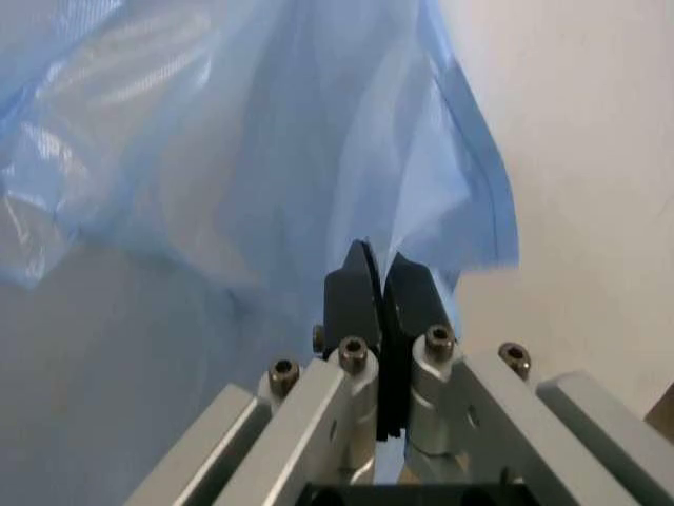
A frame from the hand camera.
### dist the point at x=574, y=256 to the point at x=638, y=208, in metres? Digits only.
0.076

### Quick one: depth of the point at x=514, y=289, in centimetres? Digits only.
48.4

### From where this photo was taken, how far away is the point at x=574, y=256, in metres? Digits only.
0.442

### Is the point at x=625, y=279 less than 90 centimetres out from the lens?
yes

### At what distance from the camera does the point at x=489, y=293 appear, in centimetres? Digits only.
49.7

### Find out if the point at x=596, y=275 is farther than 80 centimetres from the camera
no

